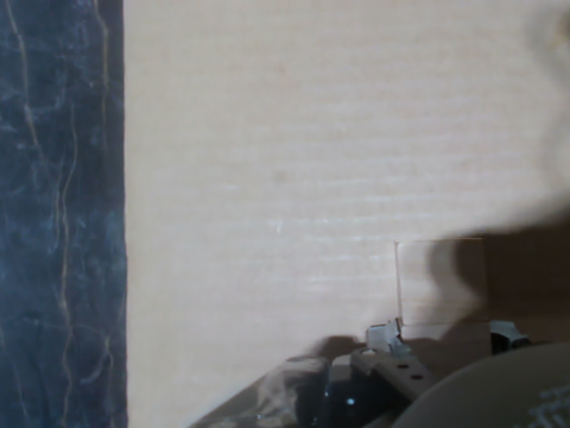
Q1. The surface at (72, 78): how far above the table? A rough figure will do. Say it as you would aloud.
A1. zero centimetres

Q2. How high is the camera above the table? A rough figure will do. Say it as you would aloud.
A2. twenty-two centimetres

